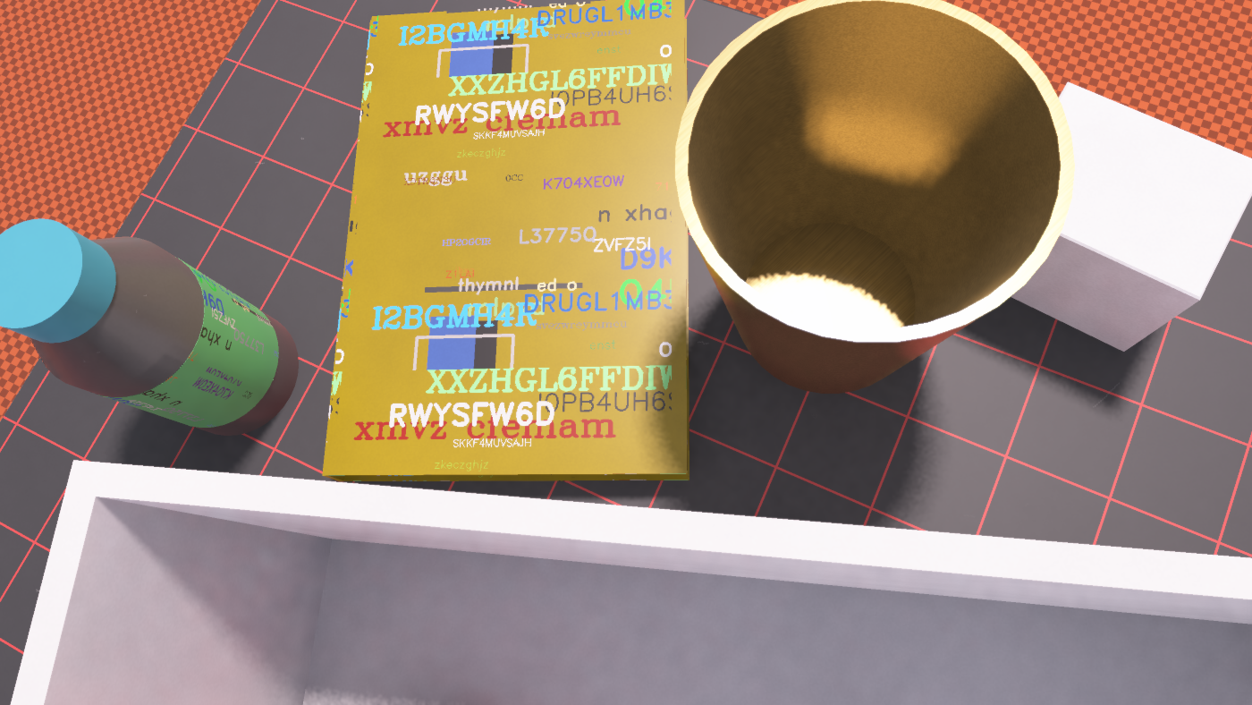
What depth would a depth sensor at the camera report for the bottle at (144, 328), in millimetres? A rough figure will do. Around 250 mm.
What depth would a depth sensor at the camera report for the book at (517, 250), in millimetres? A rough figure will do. Around 312 mm.
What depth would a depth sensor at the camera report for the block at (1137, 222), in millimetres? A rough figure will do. Around 251 mm.
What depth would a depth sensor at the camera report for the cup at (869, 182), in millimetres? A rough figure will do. Around 286 mm.
